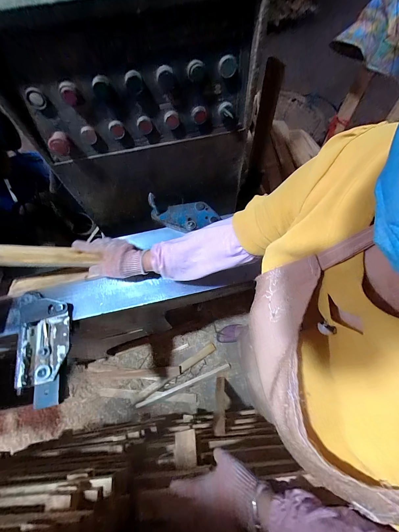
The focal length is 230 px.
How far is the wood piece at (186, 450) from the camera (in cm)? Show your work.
Edge pixels: (183, 430), (186, 468)
Physical size ~ 9.6 cm
Size in pixels = sqrt((186 - 183)**2 + (468 - 430)**2) = 38 px
Depth = focal length * physical size / size in pixels = 230 * 9.6 / 38 = 58.1 cm
